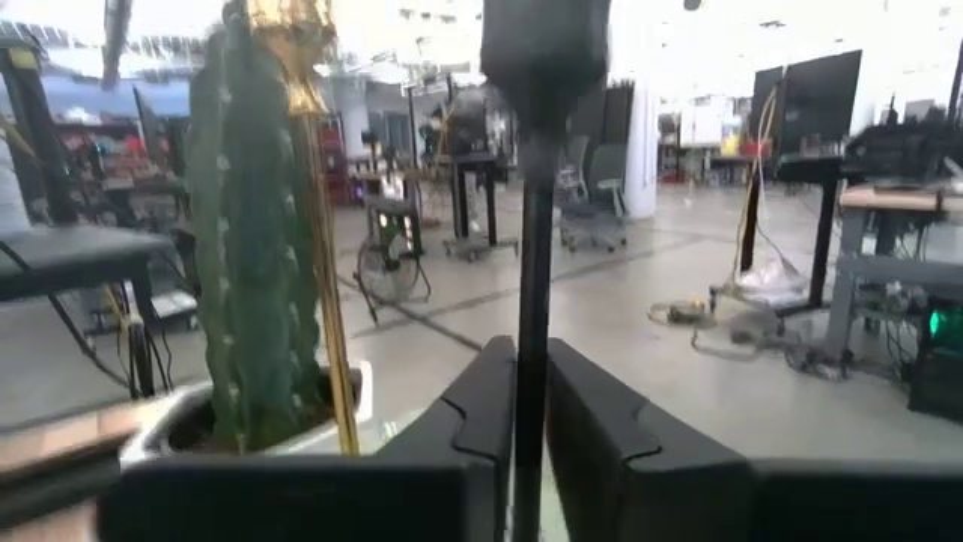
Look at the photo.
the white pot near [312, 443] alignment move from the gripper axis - left by 9 cm, then down by 11 cm
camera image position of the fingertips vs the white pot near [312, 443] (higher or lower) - higher
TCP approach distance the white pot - 10 cm
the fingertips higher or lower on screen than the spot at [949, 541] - higher
